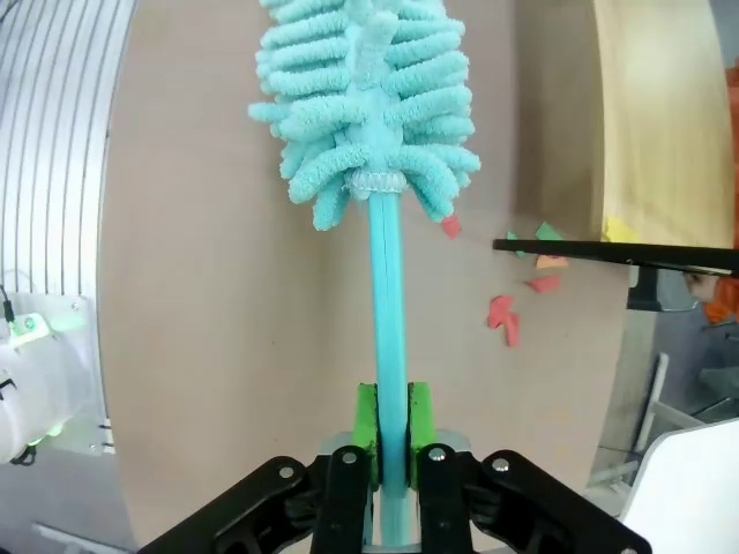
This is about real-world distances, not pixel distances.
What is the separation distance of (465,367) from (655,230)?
0.23 meters

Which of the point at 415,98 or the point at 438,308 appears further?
the point at 438,308

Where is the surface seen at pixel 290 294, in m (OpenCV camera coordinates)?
(-0.065, 0.005, 0.394)

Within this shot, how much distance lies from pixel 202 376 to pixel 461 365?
0.26m

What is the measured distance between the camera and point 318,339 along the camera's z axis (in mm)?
401

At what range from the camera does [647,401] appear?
4.142ft

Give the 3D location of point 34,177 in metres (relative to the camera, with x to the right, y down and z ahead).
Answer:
(-0.473, -0.163, 0.468)

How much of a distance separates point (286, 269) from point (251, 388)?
4.92 inches

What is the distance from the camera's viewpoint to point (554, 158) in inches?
15.28

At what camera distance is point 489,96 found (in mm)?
378

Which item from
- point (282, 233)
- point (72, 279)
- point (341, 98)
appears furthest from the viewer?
point (72, 279)

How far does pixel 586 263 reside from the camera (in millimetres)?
402

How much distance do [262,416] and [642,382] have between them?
1.42 metres

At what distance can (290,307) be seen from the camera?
1.299ft

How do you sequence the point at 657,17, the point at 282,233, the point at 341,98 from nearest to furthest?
the point at 341,98, the point at 657,17, the point at 282,233

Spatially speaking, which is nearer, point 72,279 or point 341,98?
point 341,98

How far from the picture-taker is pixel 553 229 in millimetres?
396

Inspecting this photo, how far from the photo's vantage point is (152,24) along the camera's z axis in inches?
13.75

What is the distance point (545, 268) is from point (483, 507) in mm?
352

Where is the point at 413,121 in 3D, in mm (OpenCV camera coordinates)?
(17, -51, 120)

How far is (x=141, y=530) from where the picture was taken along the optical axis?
0.42 metres

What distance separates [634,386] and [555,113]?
4.215 ft

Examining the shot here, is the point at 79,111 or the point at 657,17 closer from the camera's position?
the point at 657,17
